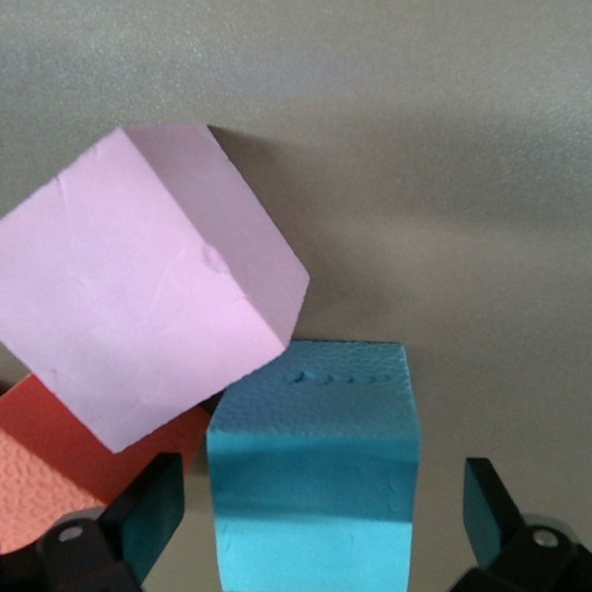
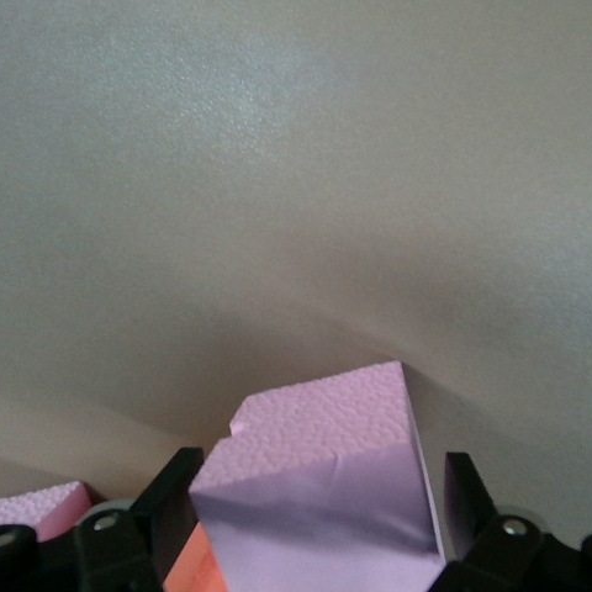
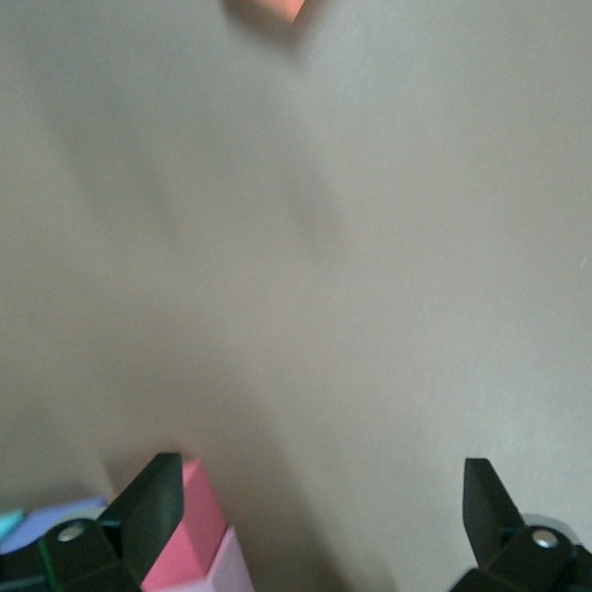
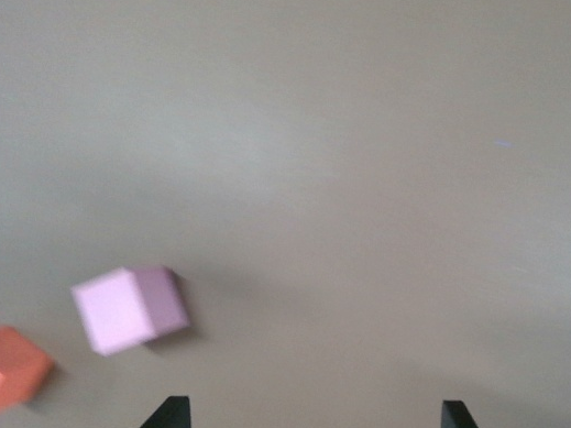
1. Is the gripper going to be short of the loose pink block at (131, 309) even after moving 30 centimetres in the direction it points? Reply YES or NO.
NO
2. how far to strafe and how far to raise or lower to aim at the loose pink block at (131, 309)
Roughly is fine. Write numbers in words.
left by eighteen centimetres; up by zero centimetres
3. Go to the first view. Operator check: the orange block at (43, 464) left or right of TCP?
left
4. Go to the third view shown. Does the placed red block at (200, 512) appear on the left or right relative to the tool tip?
left
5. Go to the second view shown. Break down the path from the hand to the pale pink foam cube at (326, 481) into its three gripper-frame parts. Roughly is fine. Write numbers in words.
right by zero centimetres; up by two centimetres; back by four centimetres
